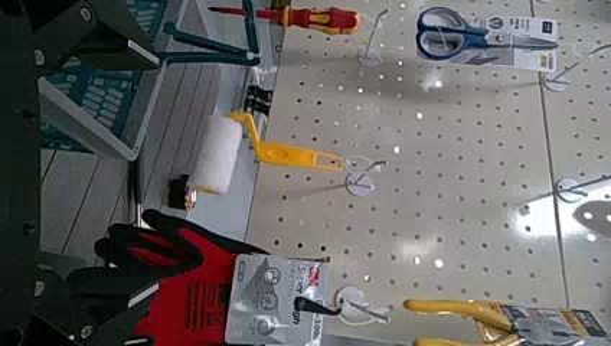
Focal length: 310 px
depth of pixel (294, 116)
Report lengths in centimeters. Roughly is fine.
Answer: 44 cm
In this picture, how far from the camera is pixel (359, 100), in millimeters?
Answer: 452 mm
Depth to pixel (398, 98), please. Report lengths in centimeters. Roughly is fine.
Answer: 45 cm
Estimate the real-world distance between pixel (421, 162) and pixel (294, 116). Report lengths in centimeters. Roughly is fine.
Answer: 19 cm
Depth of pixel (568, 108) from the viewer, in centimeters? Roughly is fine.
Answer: 45 cm
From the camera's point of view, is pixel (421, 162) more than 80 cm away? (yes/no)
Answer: no
